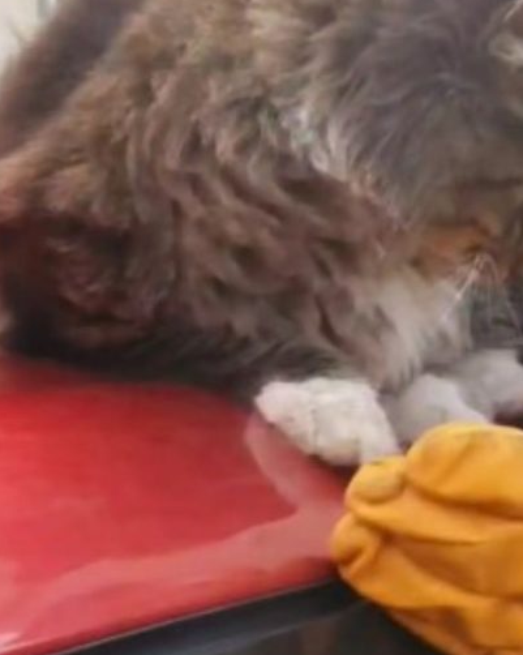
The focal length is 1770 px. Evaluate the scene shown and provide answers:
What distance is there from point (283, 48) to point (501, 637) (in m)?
1.16

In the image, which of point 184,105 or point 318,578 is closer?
point 318,578

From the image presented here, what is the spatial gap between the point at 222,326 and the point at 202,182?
6.5 inches

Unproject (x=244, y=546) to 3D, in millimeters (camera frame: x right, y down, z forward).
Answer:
(-11, 135, 1093)

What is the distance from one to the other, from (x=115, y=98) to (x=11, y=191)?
0.17m

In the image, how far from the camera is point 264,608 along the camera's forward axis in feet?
3.47

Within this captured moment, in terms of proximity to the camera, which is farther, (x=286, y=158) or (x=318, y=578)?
(x=286, y=158)

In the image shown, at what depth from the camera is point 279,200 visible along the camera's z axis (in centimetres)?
199

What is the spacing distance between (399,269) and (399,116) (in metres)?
0.21

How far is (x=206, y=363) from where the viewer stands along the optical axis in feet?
5.72

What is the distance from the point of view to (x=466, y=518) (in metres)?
1.10

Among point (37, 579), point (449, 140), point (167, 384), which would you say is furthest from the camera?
point (449, 140)

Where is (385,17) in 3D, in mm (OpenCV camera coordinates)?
(157, -392, 2262)

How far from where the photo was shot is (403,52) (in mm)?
2266

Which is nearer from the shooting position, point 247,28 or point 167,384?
point 167,384

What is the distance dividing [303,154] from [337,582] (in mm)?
1001

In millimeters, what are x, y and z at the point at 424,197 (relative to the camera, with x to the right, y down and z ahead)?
(206, -164, 2247)

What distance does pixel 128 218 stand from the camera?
72.4 inches

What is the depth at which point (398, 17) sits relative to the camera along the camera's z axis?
7.43 ft

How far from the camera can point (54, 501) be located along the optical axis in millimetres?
1080

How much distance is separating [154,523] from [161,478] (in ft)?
0.30

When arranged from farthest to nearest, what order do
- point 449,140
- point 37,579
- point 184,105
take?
point 449,140 > point 184,105 > point 37,579

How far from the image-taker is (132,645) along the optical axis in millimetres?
953
